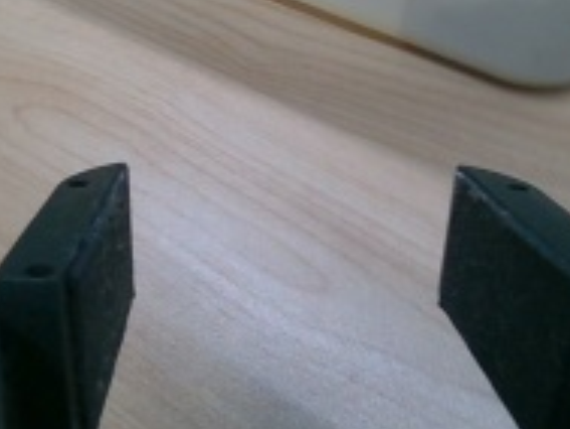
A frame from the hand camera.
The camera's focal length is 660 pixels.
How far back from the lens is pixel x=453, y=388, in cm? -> About 13.9 centimetres
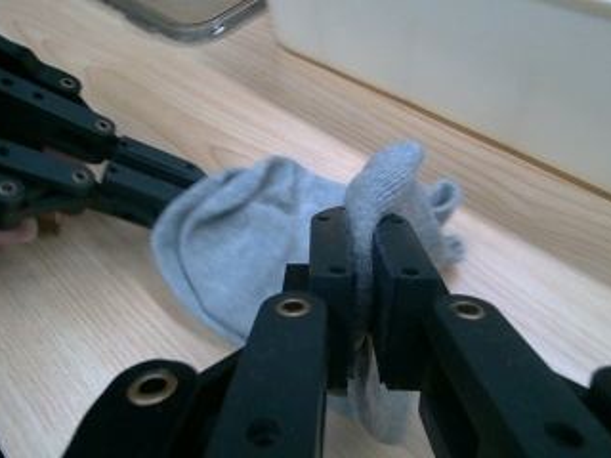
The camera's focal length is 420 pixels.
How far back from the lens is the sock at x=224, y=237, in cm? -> About 16.3 centimetres
